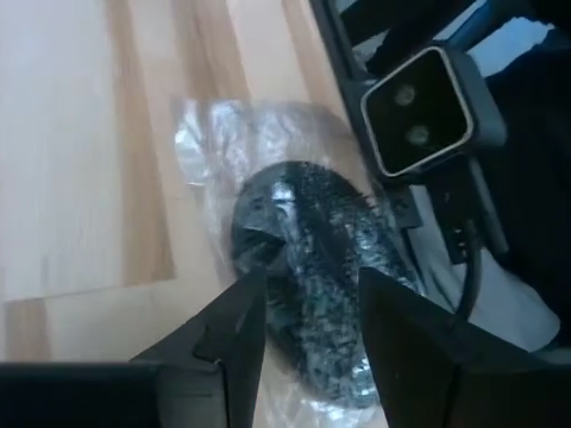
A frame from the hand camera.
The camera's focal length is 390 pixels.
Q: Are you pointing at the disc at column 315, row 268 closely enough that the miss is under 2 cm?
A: Yes.
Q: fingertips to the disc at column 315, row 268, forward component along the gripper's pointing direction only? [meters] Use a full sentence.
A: The approach depth from the fingertips to the disc at column 315, row 268 is about 0.024 m.
